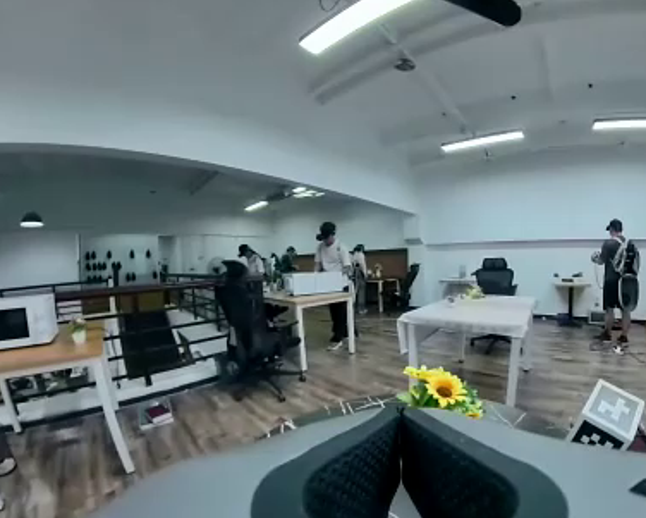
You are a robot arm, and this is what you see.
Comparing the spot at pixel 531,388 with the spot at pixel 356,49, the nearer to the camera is the spot at pixel 531,388.
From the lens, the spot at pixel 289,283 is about three hundred seven centimetres away.
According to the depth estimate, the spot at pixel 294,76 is three hundred twenty-five centimetres from the camera.
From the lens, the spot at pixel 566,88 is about two hundred thirty-one centimetres away.
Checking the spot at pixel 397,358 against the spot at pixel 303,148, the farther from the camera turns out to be the spot at pixel 303,148.
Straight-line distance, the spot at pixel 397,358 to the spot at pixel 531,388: one hundred fifty centimetres.
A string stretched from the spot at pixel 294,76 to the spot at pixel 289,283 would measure two hundred seventy-two centimetres.
